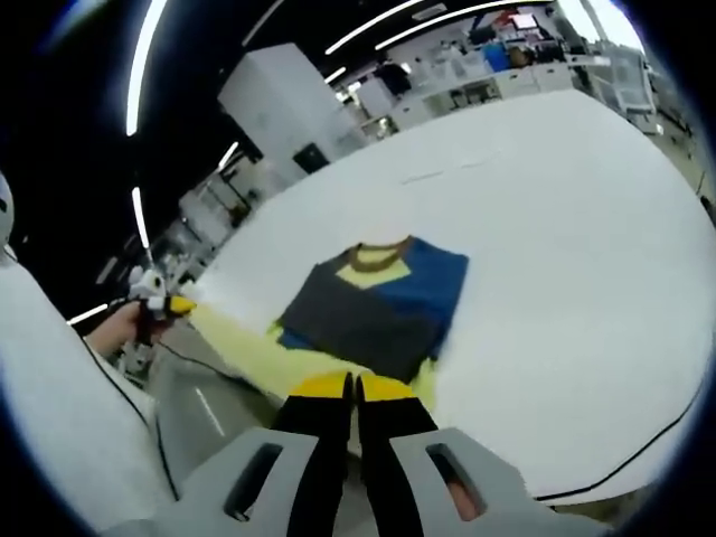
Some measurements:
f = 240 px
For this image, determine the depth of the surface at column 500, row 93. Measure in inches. 54.5
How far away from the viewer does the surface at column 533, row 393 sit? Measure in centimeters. 14.3
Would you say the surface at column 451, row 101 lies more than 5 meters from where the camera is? no
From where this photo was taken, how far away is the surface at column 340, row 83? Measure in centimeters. 491.6
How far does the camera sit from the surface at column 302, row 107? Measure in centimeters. 247.9
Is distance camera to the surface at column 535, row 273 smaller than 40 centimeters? yes
